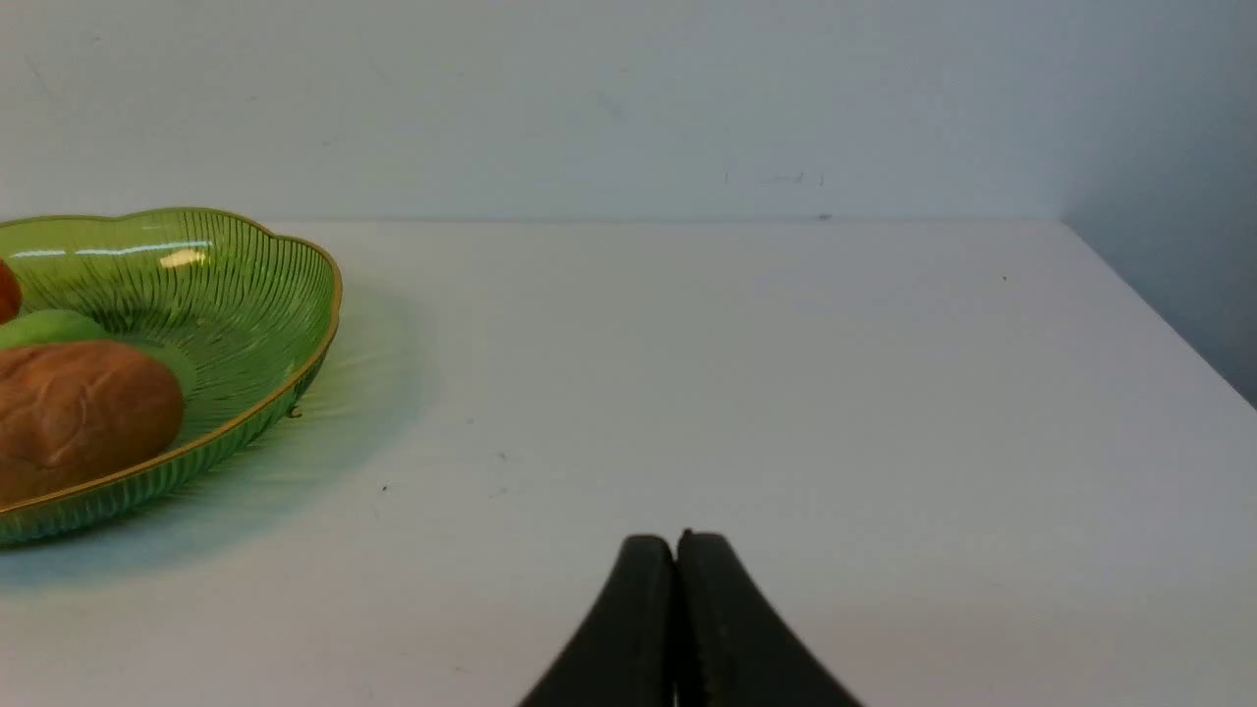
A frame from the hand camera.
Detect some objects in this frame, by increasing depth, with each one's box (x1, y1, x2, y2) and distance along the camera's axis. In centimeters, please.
brown potato: [0, 341, 184, 507], 32.5 cm
green fruit: [0, 309, 110, 350], 38.7 cm
red fruit: [0, 260, 22, 324], 40.8 cm
green bowl: [0, 208, 342, 544], 46.8 cm

